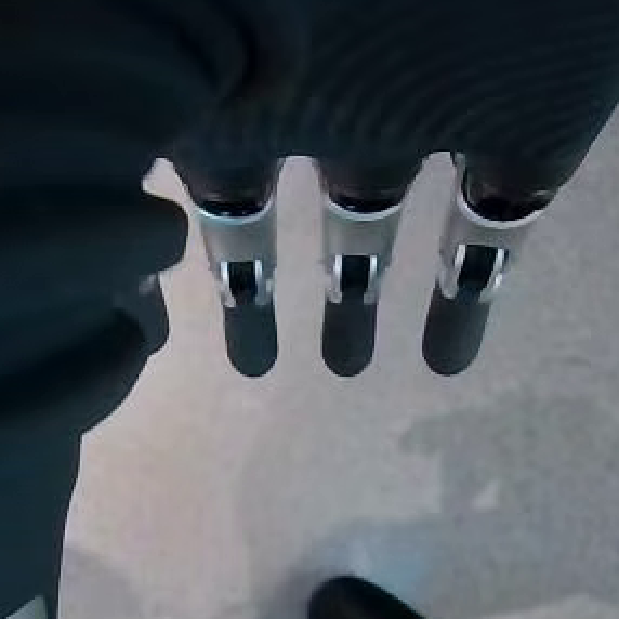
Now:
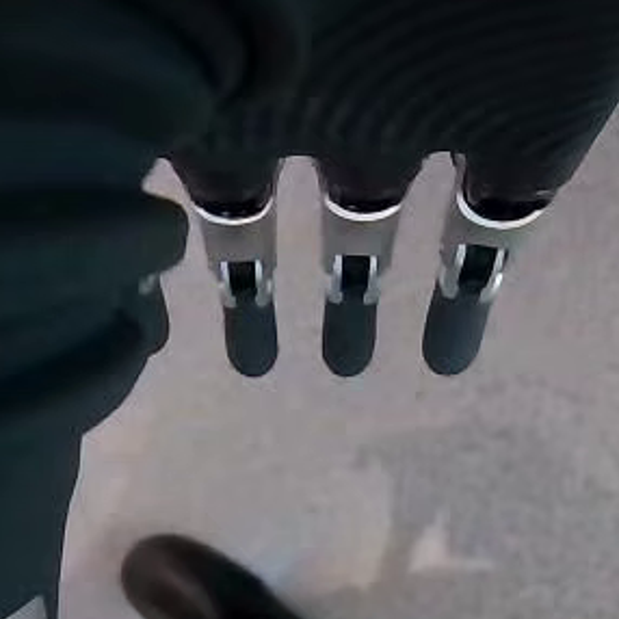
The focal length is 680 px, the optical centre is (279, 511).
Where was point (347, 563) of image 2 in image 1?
[524, 618]
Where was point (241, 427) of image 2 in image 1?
[429, 480]
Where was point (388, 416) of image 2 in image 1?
[577, 484]
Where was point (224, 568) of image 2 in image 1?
[404, 608]
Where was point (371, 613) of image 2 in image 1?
out of view
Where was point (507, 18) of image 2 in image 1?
on the gripper
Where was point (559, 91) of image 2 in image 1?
on the gripper
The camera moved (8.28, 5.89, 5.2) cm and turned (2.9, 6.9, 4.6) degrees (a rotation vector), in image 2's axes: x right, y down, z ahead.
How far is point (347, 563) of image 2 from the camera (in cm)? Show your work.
In image 1: (524, 618)
Lens distortion: small
Without the rotation = (524, 618) rotated by (-2.9, -6.9, -4.6) degrees = (445, 633)
Parallax in x = 445 − 347 = 98 px
Pixels from centre = 445 − 279 = 166 px
Depth = (focal length × move right − pixels from centre × move ahead) ÷ parallax = (680 × 8.28 − 166 × 5.2) ÷ 98 = (5630.4 − 863.2) ÷ 98 = 4767.2 ÷ 98 = 48.6 cm
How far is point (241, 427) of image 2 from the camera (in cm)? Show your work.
In image 1: (429, 480)
Lens distortion: small
Without the rotation = (429, 480) rotated by (-2.9, -6.9, -4.6) degrees = (343, 506)
Parallax in x = 343 − 241 = 102 px
Pixels from centre = 343 − 279 = 64 px
Depth = (focal length × move right − pixels from centre × move ahead) ÷ parallax = (680 × 8.28 − 64 × 5.2) ÷ 102 = (5630.4 − 332.8) ÷ 102 = 5297.6 ÷ 102 = 51.9 cm
